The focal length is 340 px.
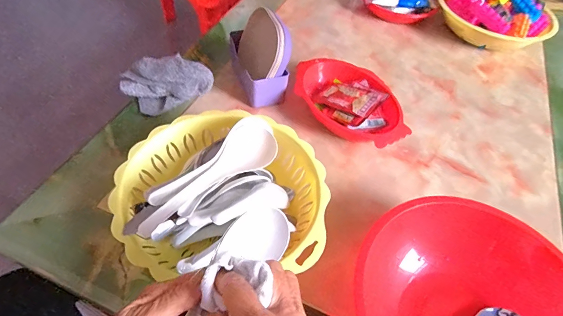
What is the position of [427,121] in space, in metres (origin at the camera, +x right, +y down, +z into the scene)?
(0.260, -0.066, 0.613)

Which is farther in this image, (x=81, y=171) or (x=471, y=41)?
(x=471, y=41)

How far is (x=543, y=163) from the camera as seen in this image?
1.862 feet

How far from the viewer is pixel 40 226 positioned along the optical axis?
0.436m

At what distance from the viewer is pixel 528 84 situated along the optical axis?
70.0cm

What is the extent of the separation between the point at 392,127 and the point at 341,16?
39.6 cm

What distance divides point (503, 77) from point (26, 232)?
2.838ft

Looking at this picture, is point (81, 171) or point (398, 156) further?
point (398, 156)

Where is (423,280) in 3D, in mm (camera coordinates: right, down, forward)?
(172, 149, 418)

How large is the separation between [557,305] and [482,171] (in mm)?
230

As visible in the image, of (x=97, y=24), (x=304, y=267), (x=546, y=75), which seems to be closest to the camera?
(x=304, y=267)

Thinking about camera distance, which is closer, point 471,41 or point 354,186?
point 354,186

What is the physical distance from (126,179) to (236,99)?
0.266 meters

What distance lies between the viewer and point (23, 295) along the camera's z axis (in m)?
0.484

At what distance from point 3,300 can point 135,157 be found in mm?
286

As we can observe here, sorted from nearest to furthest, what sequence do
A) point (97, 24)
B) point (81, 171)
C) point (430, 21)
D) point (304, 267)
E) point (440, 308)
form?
point (304, 267) < point (440, 308) < point (81, 171) < point (430, 21) < point (97, 24)

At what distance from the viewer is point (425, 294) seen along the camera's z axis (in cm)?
41.3

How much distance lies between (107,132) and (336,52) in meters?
0.461

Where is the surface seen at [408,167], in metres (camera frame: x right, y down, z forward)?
(0.200, 0.015, 0.543)

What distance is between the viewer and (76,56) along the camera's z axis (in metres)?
1.465

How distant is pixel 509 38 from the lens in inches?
27.56

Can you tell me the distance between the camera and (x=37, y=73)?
1.412 metres

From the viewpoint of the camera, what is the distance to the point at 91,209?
17.64 inches
